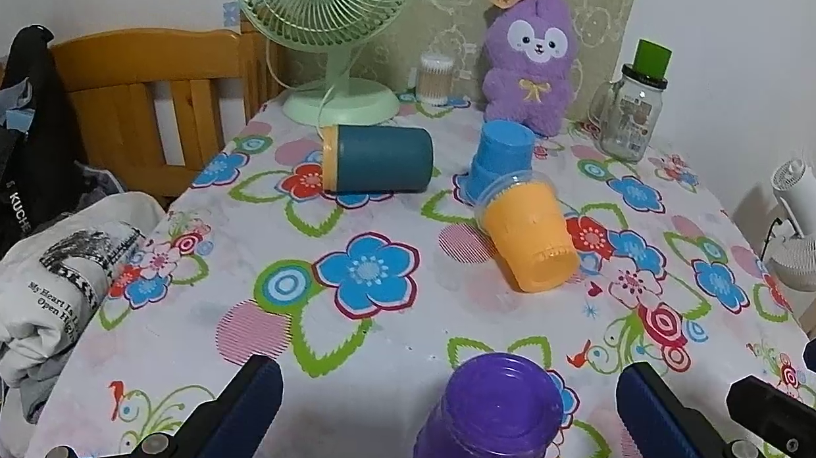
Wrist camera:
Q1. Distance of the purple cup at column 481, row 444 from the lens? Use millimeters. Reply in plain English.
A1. From the lens, the purple cup at column 481, row 444 is about 144 mm away.

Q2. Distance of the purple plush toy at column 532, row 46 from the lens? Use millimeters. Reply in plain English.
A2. From the lens, the purple plush toy at column 532, row 46 is about 523 mm away.

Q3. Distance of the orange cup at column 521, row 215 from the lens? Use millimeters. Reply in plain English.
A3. From the lens, the orange cup at column 521, row 215 is about 314 mm away.

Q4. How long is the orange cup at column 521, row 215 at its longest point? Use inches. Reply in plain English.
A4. The longest measurement of the orange cup at column 521, row 215 is around 3.9 in.

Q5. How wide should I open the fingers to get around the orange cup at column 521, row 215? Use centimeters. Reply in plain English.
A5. In reality, the orange cup at column 521, row 215 is 5.9 cm wide.

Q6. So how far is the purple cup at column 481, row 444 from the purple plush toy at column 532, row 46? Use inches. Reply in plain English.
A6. The real-world distance between the purple cup at column 481, row 444 and the purple plush toy at column 532, row 46 is approximately 21.0 in.

